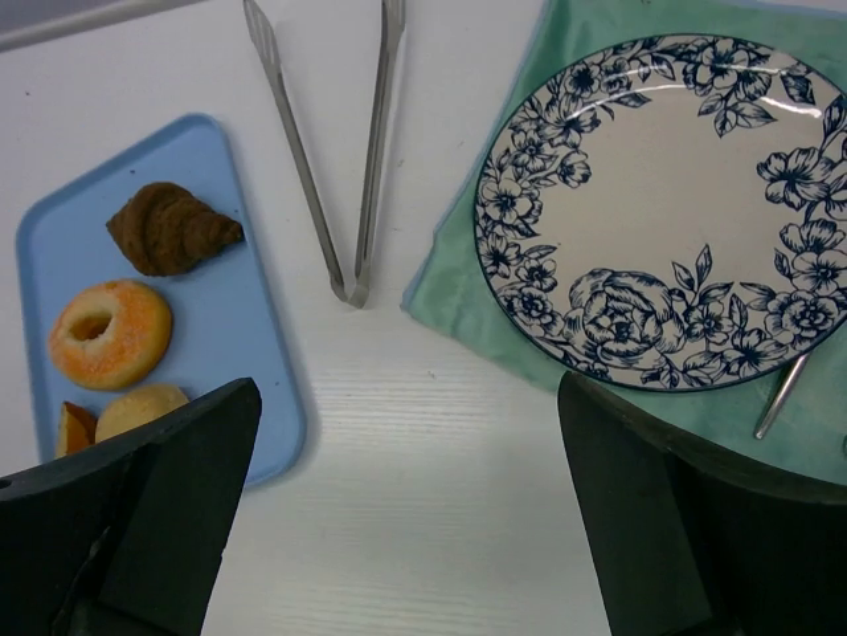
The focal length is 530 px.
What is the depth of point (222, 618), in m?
0.335
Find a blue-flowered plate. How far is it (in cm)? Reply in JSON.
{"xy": [659, 224], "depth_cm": 30.6}
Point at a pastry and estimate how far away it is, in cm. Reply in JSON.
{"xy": [110, 337], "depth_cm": 36.7}
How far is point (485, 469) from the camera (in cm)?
31.1
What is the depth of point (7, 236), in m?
0.474
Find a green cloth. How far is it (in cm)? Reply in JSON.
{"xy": [447, 297], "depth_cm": 32.8}
